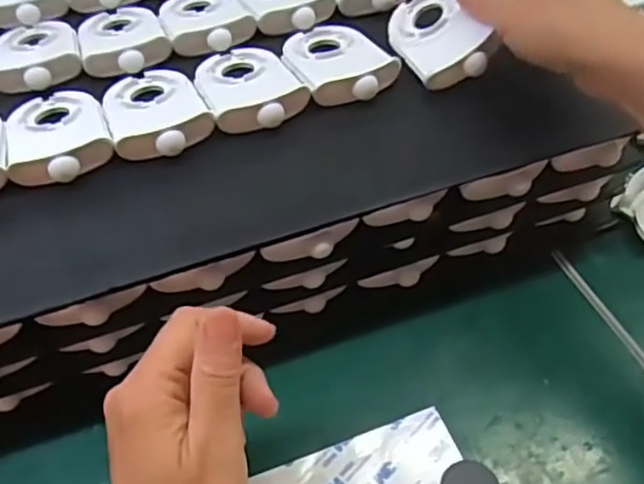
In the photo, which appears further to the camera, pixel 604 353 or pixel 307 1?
pixel 307 1

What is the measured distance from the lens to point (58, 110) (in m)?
0.426

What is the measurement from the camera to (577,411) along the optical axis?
1.198 feet

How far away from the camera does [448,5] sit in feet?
1.439

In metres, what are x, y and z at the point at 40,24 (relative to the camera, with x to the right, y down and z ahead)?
(-0.211, -0.163, 0.503)

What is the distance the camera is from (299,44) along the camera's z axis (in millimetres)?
455

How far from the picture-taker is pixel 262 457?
35.3 cm

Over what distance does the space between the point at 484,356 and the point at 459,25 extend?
0.675 ft

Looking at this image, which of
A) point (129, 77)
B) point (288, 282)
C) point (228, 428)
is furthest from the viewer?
point (129, 77)

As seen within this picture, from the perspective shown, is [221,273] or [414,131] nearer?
[221,273]

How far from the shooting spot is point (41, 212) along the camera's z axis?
0.368m

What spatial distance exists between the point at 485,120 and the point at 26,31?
339 millimetres

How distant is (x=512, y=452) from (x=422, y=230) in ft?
0.439

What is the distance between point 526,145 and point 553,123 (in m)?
0.027

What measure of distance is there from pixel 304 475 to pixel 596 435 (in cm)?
15.5

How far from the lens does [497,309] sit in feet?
1.349

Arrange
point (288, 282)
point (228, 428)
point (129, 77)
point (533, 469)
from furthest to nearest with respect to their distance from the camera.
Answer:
point (129, 77), point (288, 282), point (533, 469), point (228, 428)

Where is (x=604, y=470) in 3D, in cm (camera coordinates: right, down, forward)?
(14.2, 11.5, 33.8)

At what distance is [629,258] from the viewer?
43.3 centimetres

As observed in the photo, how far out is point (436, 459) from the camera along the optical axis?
0.349m

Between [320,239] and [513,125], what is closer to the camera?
[320,239]

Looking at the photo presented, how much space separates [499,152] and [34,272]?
26.3cm

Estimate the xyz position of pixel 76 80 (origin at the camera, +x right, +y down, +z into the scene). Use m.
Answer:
(-0.165, -0.109, 0.452)
